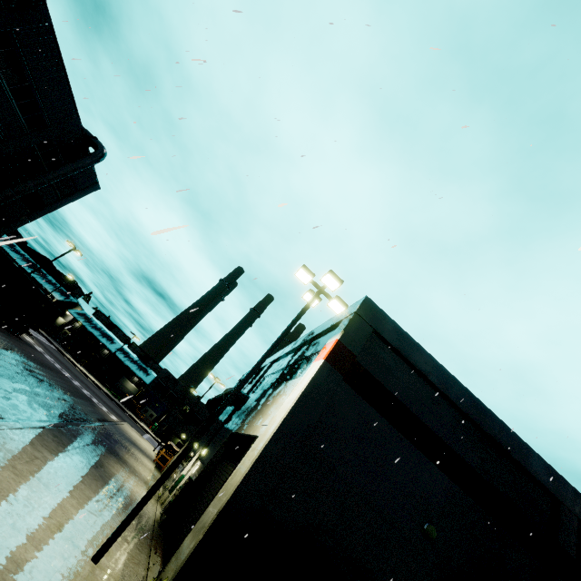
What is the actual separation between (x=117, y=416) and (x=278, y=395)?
33301 millimetres

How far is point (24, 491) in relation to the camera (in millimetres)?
6703

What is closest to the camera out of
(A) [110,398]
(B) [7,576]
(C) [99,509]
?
(B) [7,576]

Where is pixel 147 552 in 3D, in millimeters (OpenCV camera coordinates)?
(-4699, 8607, 9547)

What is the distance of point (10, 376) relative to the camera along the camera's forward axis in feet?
48.5

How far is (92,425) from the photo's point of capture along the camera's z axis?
1830cm

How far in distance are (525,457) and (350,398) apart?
7.98 m

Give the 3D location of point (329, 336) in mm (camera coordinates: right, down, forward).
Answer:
(1770, 2055, 13023)

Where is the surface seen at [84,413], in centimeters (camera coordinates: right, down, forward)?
(-1530, 915, 2161)

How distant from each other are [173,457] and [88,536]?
2190 cm

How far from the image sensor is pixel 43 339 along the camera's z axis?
45.1 meters

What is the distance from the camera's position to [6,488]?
6.29 meters

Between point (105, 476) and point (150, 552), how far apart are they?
407 centimetres

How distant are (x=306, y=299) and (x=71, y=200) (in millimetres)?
31652

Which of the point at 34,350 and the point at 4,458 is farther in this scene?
the point at 34,350

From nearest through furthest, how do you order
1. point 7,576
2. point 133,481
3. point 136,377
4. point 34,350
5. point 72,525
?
point 7,576 → point 72,525 → point 133,481 → point 34,350 → point 136,377

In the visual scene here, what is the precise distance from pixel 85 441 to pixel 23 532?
10273mm

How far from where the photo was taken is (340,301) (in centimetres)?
1137

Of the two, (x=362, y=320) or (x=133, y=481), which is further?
(x=133, y=481)

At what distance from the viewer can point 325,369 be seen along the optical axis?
10.1 metres

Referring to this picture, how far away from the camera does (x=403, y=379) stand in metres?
11.3

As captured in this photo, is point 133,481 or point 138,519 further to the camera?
point 133,481

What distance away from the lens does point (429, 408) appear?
1125cm
